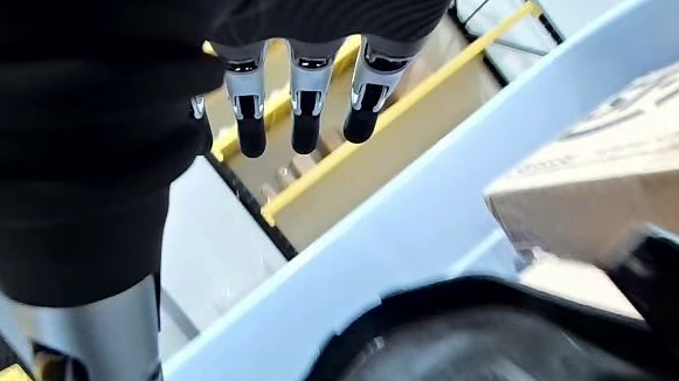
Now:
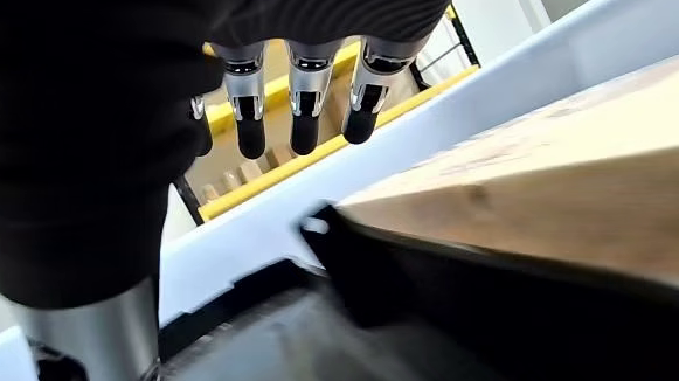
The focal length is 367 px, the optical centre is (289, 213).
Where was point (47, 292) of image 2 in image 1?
on the gripper
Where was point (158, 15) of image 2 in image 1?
on the gripper
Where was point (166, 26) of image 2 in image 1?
on the gripper
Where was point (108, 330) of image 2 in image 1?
on the gripper
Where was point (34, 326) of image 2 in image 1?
on the gripper
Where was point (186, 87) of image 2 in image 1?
on the gripper
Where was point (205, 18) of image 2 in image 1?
on the gripper
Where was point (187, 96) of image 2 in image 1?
on the gripper
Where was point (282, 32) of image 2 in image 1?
on the gripper
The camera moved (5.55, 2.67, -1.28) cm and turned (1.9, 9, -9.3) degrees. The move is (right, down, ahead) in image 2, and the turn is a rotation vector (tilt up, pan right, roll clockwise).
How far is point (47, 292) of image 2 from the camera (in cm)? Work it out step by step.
Match in image 1: it moves with the camera, so can't triangulate
Depth by eye ≈ 6.1 cm
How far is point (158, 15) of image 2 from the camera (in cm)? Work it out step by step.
Match in image 1: it moves with the camera, so can't triangulate
Depth by eye ≈ 4.8 cm
